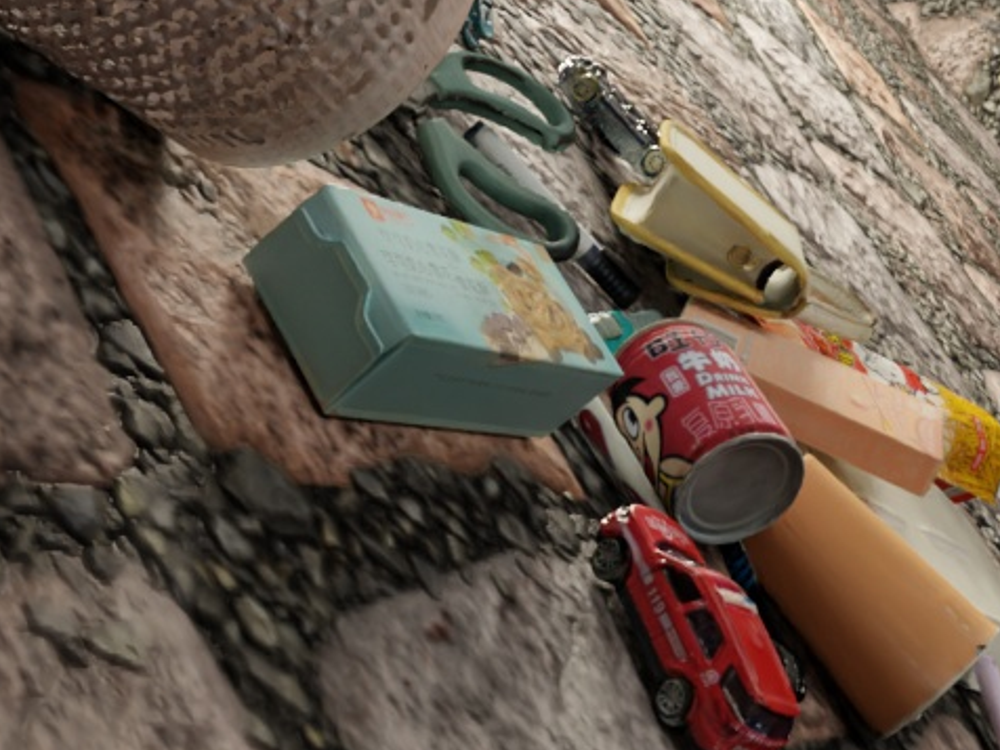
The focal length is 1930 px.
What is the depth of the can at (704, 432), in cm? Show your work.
Edges: (634, 331), (763, 530)
Actual size ≈ 11.1 cm
Apparent size = √((763 - 634)² + (530 - 331)²) = 237 px
Distance = focal length × actual size / apparent size = 1930 × 11.1 / 237 = 90.4 cm
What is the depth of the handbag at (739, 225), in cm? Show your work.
Edges: (657, 141), (872, 339)
Actual size ≈ 17.3 cm
Apparent size = √((872 - 657)² + (339 - 141)²) = 292 px
Distance = focal length × actual size / apparent size = 1930 × 17.3 / 292 = 114.3 cm
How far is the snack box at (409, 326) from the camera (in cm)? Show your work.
Edges: (243, 264), (621, 374)
Actual size ≈ 16.0 cm
Apparent size = √((621 - 243)² + (374 - 264)²) = 394 px
Distance = focal length × actual size / apparent size = 1930 × 16.0 / 394 = 78.4 cm
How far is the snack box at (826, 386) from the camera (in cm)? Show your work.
Edges: (681, 315), (940, 466)
Actual size ≈ 16.3 cm
Apparent size = √((940 - 681)² + (466 - 315)²) = 300 px
Distance = focal length × actual size / apparent size = 1930 × 16.3 / 300 = 104.9 cm
